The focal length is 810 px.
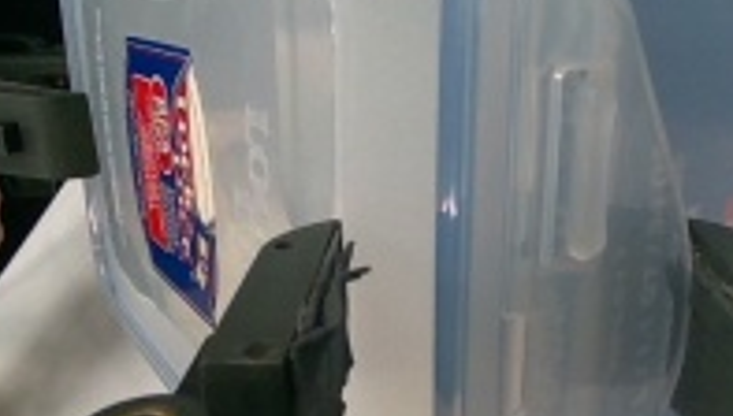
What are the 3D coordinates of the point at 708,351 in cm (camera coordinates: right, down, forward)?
(3.7, 1.6, 8.4)

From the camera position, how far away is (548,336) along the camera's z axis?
8.4 cm

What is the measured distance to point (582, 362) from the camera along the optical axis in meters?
0.09

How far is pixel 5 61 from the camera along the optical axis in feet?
0.93

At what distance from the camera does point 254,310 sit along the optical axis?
0.08 metres

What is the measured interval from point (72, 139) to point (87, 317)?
178mm

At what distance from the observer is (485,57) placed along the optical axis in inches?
2.99

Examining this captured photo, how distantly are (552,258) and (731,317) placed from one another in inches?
0.76

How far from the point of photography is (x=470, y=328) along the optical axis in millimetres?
82

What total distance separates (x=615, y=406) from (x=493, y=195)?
0.03 meters

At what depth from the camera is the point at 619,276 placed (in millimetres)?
86

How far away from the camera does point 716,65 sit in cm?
9.6

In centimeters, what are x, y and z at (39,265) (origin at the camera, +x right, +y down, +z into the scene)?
(-17.9, 3.2, 46.4)

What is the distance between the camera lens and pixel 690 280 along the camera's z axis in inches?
3.54

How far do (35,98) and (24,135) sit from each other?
0.47 inches

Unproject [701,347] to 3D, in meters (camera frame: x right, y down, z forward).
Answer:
(0.037, 0.016, 0.087)

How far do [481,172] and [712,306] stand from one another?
0.098 ft
